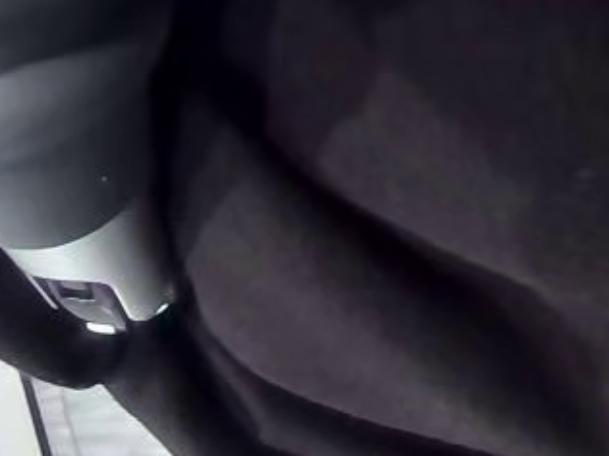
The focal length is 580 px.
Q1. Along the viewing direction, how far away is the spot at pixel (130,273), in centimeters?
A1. 9 cm.

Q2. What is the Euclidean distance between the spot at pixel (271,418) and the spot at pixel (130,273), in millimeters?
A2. 39 mm.

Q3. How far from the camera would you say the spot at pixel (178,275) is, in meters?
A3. 0.10 m.

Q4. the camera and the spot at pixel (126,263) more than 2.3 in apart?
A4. Yes.

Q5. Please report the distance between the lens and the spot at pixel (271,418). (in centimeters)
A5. 11 cm.

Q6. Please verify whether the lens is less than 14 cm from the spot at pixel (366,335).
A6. Yes.

